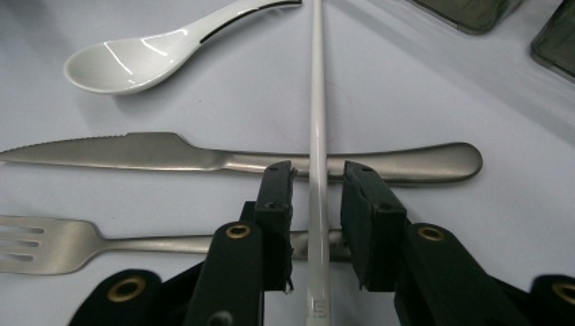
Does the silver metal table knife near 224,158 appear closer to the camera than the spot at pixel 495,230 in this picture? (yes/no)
no
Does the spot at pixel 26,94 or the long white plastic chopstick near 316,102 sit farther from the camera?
spot at pixel 26,94
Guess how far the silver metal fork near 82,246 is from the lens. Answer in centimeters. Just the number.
12.6
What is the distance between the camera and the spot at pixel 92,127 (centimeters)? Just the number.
15.9
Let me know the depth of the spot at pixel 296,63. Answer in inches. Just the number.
6.3
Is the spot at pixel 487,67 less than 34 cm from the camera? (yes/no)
yes
